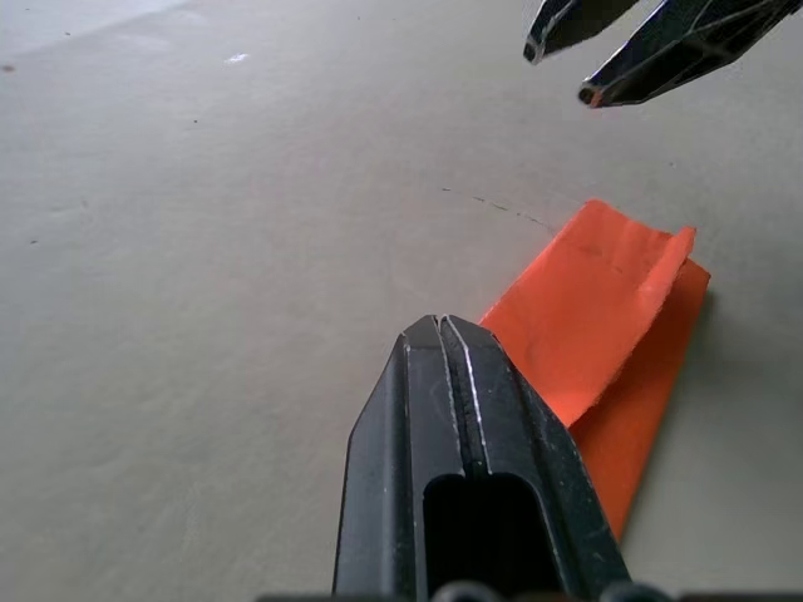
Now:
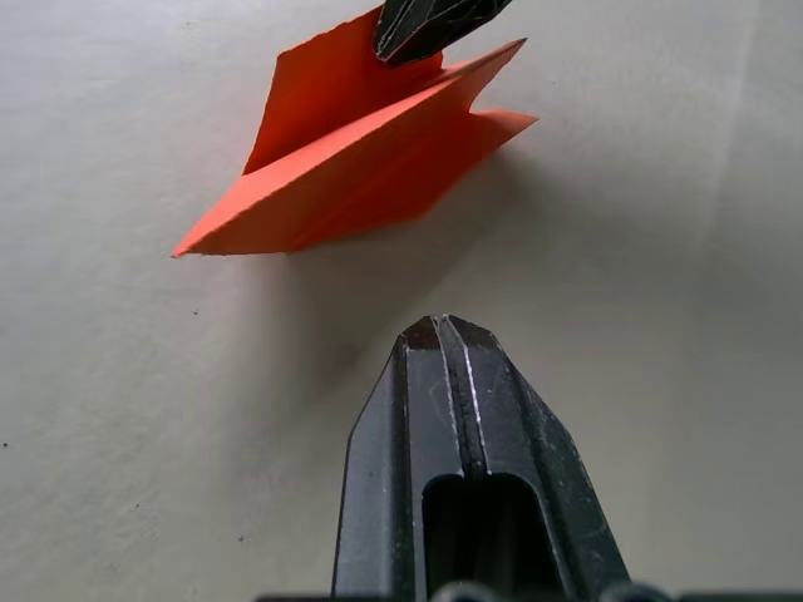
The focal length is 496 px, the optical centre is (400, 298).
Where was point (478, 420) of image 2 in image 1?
on the gripper
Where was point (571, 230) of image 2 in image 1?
[792, 380]
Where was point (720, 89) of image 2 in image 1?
out of view
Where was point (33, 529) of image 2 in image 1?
out of view
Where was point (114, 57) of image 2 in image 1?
[99, 157]
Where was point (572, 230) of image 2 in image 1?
[794, 380]
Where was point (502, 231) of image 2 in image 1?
[695, 395]
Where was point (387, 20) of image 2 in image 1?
moved
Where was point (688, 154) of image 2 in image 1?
out of view
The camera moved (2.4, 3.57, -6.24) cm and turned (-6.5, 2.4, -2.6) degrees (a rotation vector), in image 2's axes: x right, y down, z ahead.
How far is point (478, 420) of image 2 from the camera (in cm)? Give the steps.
Match in image 1: it moves with the camera, so can't triangulate
Depth by eye ≈ 6.4 cm
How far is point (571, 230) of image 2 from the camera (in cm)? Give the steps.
Match in image 1: (792, 380)
Lens distortion: too large to triangulate
Depth by eye ≈ 18.3 cm
